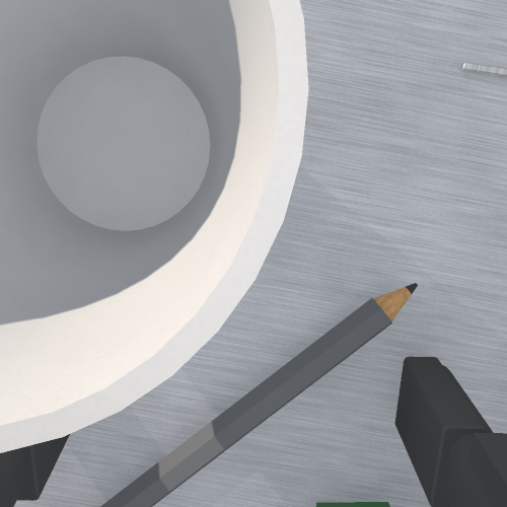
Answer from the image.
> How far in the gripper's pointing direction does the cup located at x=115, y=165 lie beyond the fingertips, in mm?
14 mm.
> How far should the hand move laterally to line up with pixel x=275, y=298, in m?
Right 0.011 m.
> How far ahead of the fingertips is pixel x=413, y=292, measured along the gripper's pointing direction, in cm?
1.1 cm.
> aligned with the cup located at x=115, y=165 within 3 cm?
Nope.
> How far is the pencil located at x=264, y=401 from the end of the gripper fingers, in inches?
0.4 in.
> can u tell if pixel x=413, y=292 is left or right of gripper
Right.
